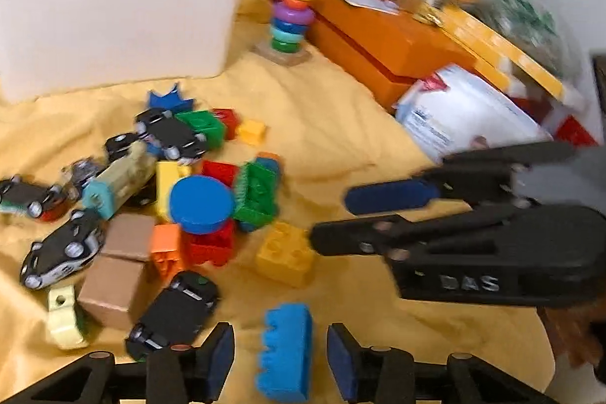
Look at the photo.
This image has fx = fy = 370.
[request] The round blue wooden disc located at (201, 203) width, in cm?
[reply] Roughly 3.9 cm.
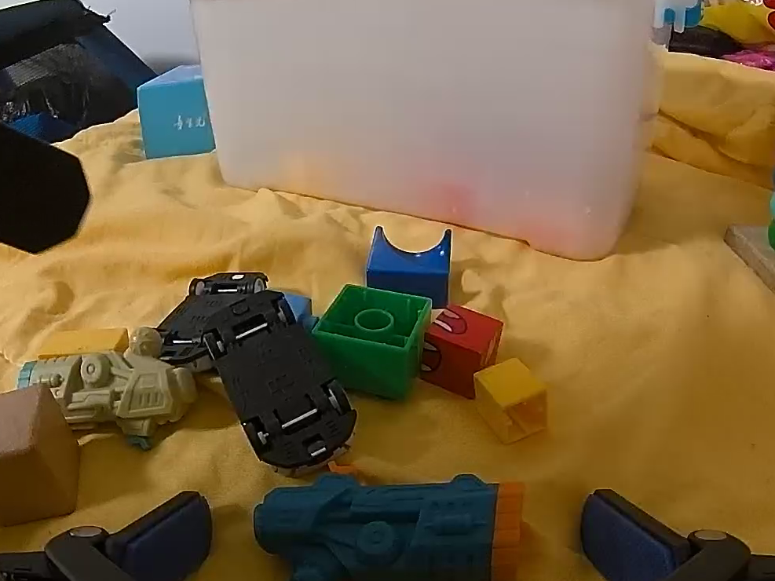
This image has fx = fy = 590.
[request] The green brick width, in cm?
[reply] Roughly 3.4 cm.
